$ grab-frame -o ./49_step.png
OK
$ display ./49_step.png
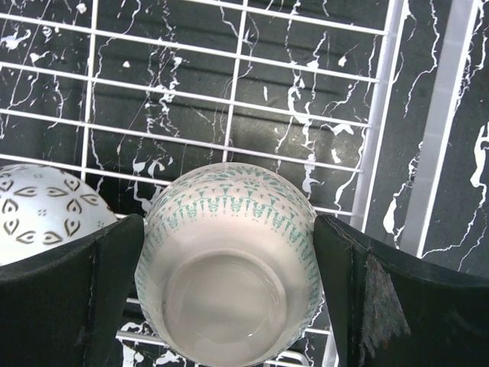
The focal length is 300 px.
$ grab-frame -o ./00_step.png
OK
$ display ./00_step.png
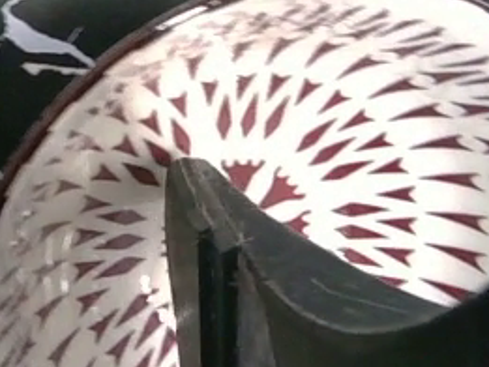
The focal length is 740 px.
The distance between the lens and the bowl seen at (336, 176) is 16.3 cm.
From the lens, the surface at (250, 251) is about 9.6 cm away.
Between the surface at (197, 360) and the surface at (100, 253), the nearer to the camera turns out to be the surface at (197, 360).
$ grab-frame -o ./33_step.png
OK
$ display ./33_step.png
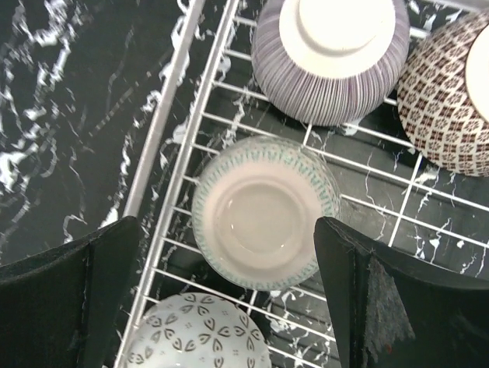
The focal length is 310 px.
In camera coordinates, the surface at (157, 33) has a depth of 29.4 cm.
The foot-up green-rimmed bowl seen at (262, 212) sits 18.2 cm from the camera.
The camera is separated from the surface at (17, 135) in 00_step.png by 15.5 cm.
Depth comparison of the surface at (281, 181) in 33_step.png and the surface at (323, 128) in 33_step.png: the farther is the surface at (323, 128) in 33_step.png.
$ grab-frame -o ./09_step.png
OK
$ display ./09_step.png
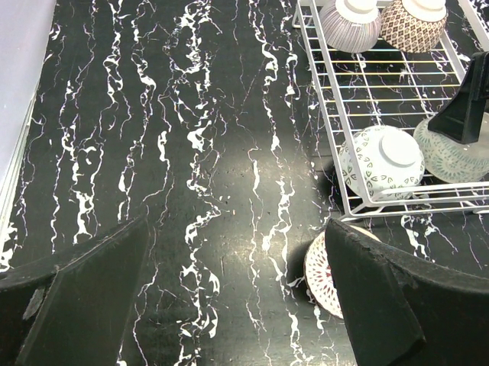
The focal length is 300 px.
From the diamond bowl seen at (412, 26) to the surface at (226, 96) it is 32.5 cm.
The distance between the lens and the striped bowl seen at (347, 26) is 47.2 cm.
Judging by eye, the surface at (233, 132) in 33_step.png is 28.6 cm from the camera.
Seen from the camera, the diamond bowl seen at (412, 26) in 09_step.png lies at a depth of 48.2 cm.
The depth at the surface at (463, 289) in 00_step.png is 16.3 cm.
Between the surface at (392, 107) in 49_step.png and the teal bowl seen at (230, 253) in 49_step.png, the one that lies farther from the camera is the surface at (392, 107) in 49_step.png.
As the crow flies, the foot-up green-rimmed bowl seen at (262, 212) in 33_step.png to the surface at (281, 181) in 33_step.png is 2.2 cm.
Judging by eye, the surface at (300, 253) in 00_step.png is 9.8 cm from the camera.
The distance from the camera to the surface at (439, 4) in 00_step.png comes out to 11.3 cm.
